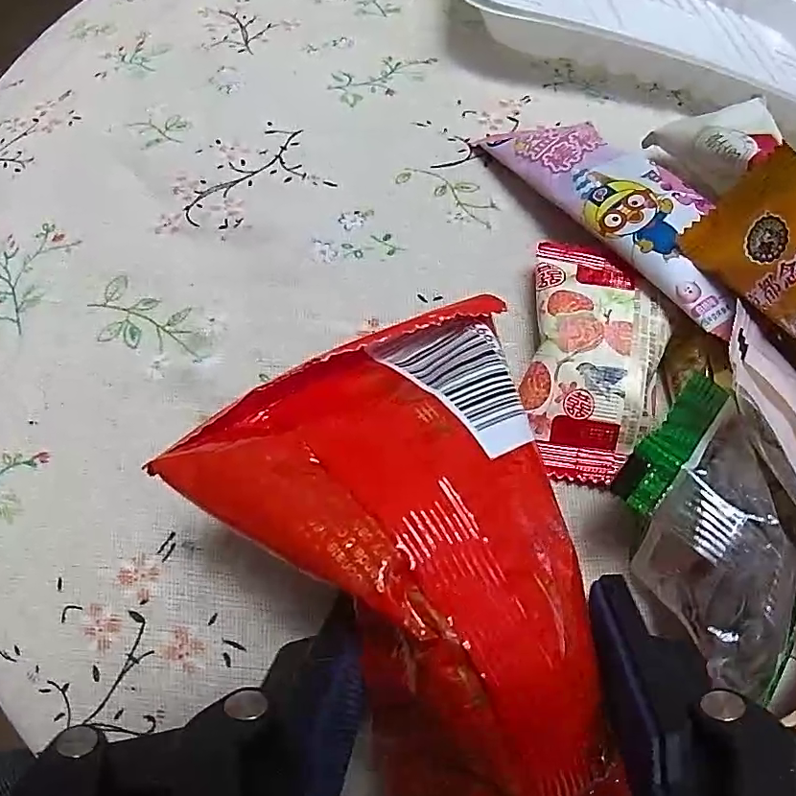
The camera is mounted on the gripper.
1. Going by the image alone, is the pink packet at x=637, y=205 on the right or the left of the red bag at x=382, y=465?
right
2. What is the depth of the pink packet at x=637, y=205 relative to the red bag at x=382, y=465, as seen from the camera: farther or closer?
farther
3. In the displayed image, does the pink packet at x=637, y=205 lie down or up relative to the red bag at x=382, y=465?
up
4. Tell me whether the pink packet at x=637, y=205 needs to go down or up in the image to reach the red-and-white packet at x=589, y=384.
down
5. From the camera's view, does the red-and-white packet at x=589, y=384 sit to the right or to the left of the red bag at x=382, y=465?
right
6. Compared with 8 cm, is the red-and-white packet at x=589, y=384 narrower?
Yes
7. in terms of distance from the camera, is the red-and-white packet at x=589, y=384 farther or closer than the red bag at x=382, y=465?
farther
